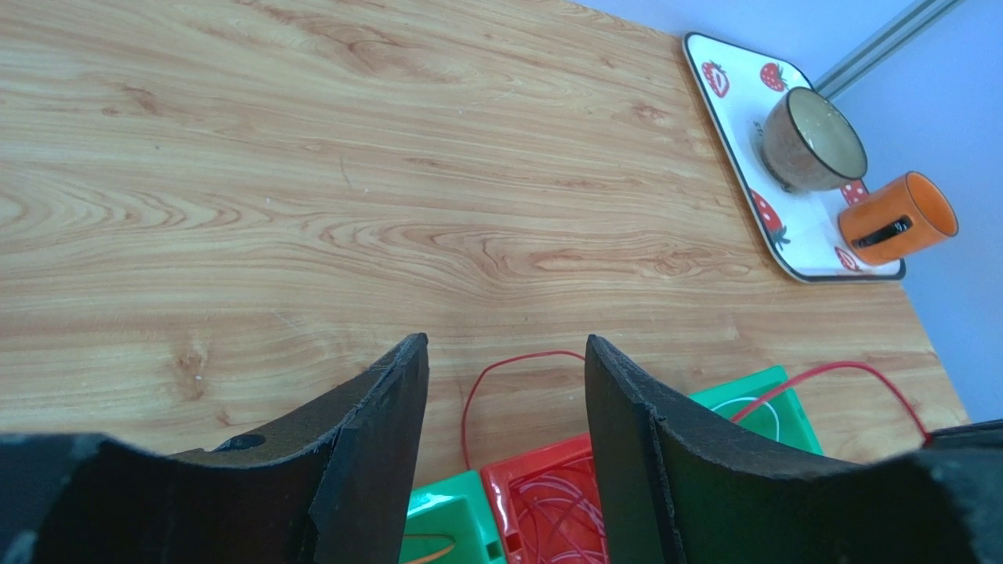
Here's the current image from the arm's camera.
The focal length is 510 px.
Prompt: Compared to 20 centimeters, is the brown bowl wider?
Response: no

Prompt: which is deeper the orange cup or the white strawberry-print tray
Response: the white strawberry-print tray

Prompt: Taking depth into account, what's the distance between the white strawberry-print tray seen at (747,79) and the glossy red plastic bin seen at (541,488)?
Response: approximately 66 centimeters

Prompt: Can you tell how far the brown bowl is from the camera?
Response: approximately 56 centimeters

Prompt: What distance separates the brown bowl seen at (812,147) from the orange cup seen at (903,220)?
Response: approximately 13 centimeters

